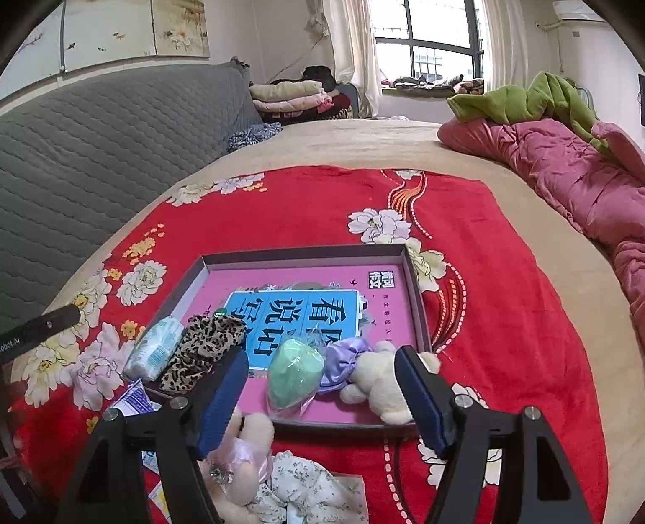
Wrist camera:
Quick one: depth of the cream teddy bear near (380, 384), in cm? 16.1
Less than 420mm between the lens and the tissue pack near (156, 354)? Yes.
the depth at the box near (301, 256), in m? 0.344
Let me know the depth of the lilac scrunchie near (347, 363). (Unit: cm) 18.4
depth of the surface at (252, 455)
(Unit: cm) 12.2
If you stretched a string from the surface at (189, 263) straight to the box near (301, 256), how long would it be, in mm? 198
